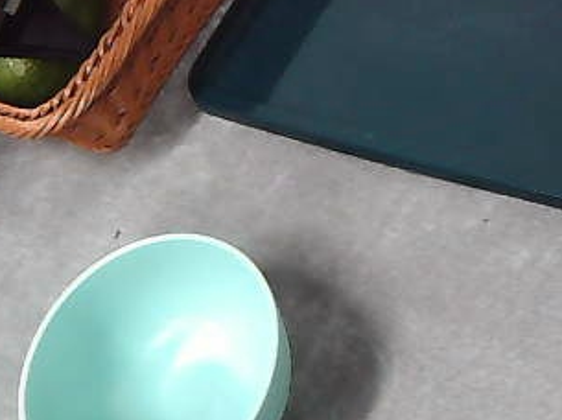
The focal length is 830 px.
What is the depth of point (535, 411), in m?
0.32
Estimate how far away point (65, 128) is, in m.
0.41
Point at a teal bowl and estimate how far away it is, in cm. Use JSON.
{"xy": [155, 369], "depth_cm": 39.2}
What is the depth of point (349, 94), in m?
0.42
